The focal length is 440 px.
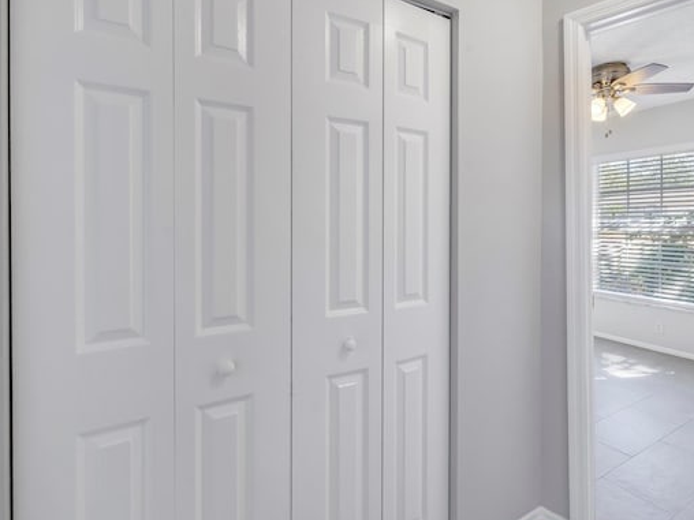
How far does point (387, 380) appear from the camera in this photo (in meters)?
1.51

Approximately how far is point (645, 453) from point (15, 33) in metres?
3.39

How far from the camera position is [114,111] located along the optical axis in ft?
3.40

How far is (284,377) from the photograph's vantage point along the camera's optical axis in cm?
130

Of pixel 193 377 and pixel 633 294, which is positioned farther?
pixel 633 294

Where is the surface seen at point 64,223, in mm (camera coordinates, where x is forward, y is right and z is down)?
(996, -617, -81)

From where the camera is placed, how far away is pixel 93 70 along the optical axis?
3.29 feet

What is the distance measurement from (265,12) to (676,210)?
4.91 metres

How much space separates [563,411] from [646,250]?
3.90 meters

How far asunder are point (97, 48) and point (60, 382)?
2.44 feet

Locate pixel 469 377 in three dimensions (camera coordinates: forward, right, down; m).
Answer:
(1.66, 0.47, 0.45)

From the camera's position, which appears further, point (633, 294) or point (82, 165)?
point (633, 294)

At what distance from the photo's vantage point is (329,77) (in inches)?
52.5

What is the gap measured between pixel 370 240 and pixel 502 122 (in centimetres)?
78

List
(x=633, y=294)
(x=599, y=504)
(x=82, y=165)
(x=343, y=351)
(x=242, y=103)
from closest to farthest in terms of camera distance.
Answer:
(x=82, y=165) → (x=242, y=103) → (x=343, y=351) → (x=599, y=504) → (x=633, y=294)

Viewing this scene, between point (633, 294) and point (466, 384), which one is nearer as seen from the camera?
point (466, 384)

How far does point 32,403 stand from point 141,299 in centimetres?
30

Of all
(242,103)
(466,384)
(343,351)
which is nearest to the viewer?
(242,103)

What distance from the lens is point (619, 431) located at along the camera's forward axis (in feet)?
9.38

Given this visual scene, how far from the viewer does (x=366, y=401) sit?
1.47 m

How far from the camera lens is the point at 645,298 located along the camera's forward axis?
4780mm

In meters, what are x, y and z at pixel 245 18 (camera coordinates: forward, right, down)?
(1.19, -0.27, -0.65)

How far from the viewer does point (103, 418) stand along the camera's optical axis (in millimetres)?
1043
